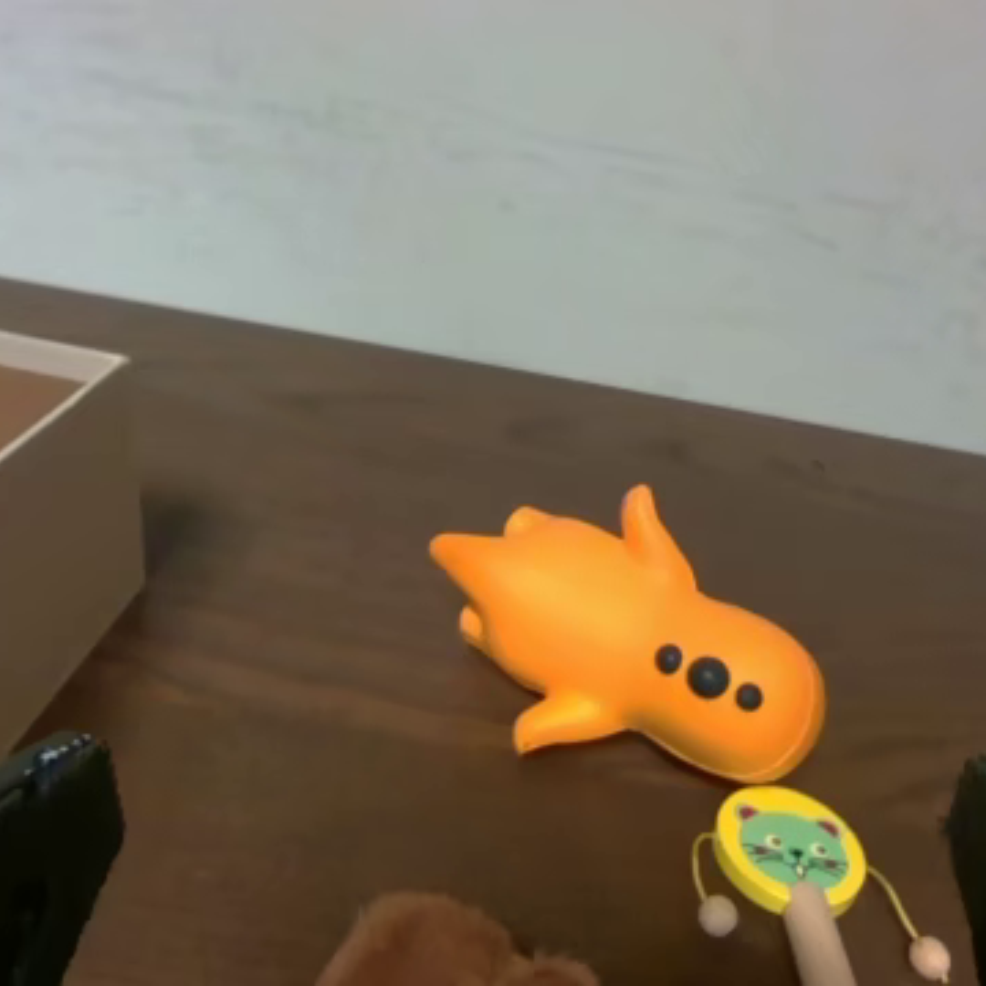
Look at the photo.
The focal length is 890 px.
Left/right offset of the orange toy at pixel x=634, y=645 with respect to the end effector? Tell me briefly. 1.4 in to the right or so.
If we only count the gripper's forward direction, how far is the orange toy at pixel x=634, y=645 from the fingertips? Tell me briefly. The orange toy at pixel x=634, y=645: 7.3 in.
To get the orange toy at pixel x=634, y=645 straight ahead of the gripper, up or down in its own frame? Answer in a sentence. Go down.
